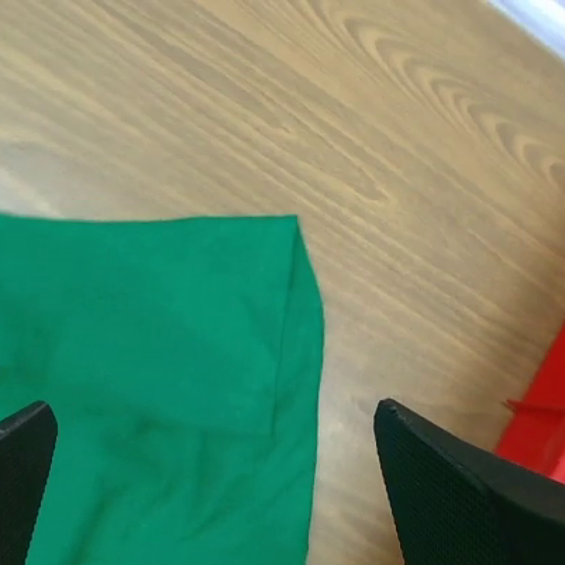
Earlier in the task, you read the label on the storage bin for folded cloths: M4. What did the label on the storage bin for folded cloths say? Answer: M4
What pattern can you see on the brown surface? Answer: Wood grain
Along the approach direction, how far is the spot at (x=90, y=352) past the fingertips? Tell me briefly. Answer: Approximately 100 mm.
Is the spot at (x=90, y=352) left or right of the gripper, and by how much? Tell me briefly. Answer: Approximately 67 mm left.
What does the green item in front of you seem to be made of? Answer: It seems to be made of soft fabric.
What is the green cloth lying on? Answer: A wooden surface
